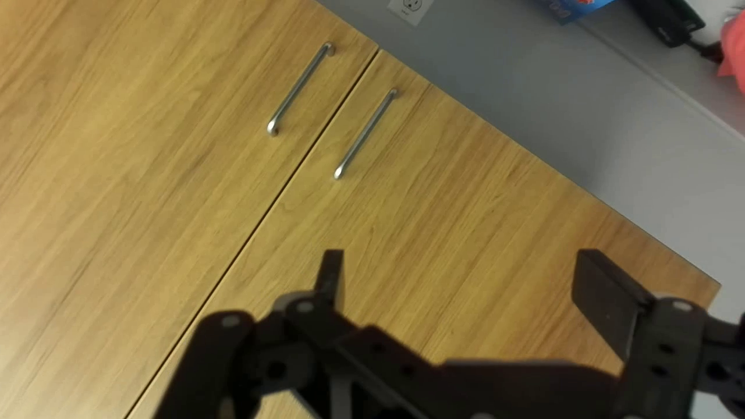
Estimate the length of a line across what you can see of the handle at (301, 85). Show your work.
True size ≈ 11.2 cm
Endpoints: (268, 133), (331, 43)
Size in the image = √((331 - 268)² + (133 - 43)²) = 110 px
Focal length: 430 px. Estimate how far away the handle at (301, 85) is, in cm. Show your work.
Depth = focal length · true size / size in the image = 430 · 11.2 / 110 = 43.8 cm
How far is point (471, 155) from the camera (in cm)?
43.8
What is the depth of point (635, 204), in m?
0.801
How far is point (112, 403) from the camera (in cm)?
41.6
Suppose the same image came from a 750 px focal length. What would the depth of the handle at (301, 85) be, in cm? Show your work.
Depth = focal length · true size / size in the image = 750 · 11.2 / 110 = 76.4 cm
